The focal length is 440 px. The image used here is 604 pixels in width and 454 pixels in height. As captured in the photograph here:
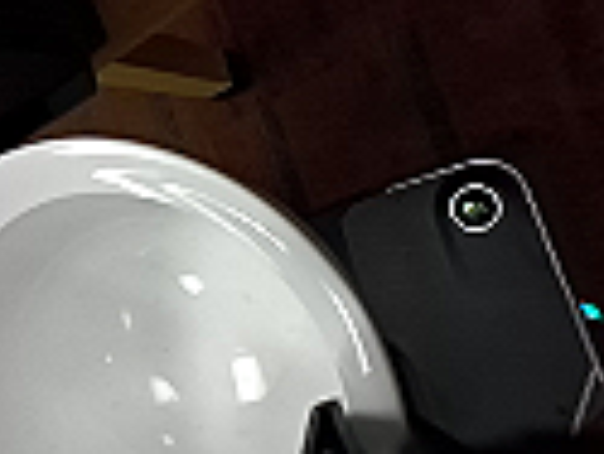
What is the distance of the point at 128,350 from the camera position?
0.164 metres

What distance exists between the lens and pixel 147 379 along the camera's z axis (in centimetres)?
16.3

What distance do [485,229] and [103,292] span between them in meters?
0.419

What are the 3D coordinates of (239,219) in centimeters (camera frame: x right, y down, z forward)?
(-1.6, -0.2, 11.3)

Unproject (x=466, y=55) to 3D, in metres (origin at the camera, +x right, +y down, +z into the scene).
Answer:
(0.274, -0.287, 0.733)

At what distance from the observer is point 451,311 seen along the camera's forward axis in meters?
0.510

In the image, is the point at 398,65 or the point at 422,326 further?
the point at 398,65

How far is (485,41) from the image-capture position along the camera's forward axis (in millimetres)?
716

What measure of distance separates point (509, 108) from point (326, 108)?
33.3 centimetres

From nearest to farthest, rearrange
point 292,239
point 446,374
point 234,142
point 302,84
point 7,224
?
point 292,239
point 7,224
point 446,374
point 302,84
point 234,142

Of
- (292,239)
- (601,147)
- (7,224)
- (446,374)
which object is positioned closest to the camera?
(292,239)

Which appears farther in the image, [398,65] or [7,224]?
[398,65]

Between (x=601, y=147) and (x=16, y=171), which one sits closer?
(x=16, y=171)

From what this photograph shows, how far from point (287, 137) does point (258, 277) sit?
0.819 m

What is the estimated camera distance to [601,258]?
68.7 centimetres

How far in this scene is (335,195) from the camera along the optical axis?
896 mm

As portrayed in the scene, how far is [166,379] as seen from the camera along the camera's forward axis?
0.161 m

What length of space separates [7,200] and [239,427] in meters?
0.105

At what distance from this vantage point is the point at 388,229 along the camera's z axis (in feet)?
1.785

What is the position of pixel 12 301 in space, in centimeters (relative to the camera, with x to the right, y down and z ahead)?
(-10.3, 2.7, 15.2)

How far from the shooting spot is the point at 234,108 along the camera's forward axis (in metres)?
0.989

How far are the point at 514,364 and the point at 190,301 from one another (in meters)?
0.440

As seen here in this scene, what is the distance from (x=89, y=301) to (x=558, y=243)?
0.463 meters
